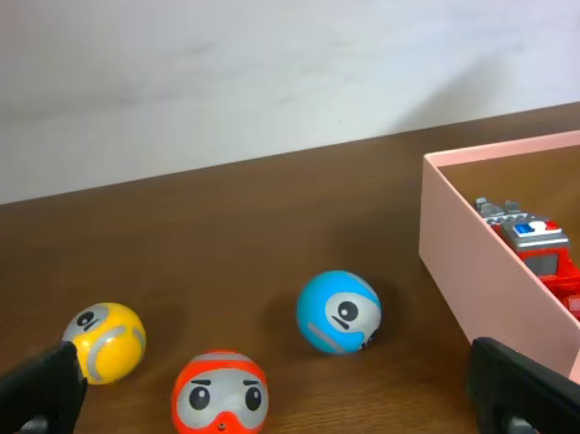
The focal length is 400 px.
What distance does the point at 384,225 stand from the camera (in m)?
0.426

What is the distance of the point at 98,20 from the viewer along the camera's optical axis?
500 millimetres

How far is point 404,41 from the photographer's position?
1.821 ft

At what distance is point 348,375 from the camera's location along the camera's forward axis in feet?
0.922

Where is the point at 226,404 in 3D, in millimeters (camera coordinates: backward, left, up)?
(-217, 35, -102)

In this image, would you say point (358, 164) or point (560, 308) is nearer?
point (560, 308)

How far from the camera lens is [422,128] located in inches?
24.49

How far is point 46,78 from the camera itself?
20.70 inches

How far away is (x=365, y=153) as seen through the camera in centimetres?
57.6

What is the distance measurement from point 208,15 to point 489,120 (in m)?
0.431

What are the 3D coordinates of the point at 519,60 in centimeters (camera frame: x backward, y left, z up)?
(-58.6, -33.0, 22.6)

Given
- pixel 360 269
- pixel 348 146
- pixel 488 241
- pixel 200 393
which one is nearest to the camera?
pixel 200 393

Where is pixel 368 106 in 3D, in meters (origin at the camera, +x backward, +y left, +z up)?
(-0.595, -0.114, 0.163)

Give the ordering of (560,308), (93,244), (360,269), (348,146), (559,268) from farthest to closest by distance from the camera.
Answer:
(348,146) > (93,244) > (360,269) > (559,268) > (560,308)

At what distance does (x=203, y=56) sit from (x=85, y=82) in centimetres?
16.4

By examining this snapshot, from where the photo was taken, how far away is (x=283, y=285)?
1.207 ft

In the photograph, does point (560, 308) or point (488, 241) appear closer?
point (560, 308)

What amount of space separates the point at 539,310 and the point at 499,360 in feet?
0.482

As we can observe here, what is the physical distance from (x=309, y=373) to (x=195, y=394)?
3.71 inches

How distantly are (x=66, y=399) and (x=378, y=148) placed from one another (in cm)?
54.8

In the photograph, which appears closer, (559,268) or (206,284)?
(559,268)

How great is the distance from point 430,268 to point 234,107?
0.361m

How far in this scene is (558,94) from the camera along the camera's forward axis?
2.030ft
